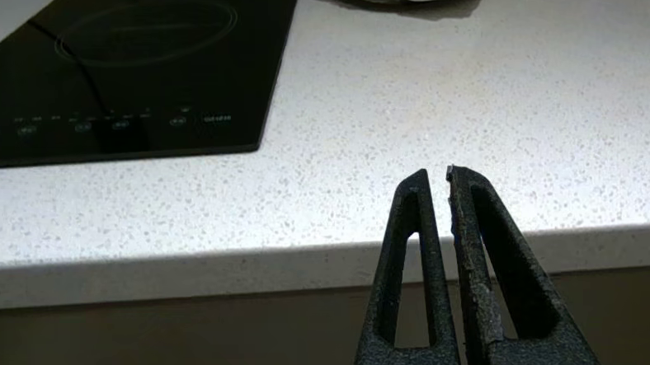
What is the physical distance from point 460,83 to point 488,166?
0.13m

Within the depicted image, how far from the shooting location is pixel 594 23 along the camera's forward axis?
21.44 inches

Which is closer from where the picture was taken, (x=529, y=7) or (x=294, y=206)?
(x=294, y=206)

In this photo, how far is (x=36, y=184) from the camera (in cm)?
41.3

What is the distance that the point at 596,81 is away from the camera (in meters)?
0.45

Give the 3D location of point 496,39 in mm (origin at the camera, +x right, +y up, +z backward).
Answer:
(178, 149, -533)

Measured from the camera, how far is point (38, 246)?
357 mm

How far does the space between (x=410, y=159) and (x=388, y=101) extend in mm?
87

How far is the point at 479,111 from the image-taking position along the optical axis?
42.6 centimetres

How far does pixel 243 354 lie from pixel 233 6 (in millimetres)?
419

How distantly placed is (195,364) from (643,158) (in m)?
0.38

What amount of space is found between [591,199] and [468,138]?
106 millimetres

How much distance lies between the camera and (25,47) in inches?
24.09

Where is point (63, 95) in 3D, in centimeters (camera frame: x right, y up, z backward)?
(-22.9, 7.7, -51.1)

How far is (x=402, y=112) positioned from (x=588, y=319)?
224 millimetres

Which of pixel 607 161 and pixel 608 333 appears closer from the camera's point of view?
pixel 607 161

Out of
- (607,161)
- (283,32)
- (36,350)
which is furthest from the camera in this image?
(283,32)

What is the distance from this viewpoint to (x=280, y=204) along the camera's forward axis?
36.1cm

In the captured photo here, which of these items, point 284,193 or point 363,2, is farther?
point 363,2

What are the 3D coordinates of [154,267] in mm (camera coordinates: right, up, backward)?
(-104, -53, -344)

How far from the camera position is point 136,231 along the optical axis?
35.8 cm

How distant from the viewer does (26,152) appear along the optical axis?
43.9cm

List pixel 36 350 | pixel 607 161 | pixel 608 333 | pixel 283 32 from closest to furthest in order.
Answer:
1. pixel 607 161
2. pixel 608 333
3. pixel 36 350
4. pixel 283 32
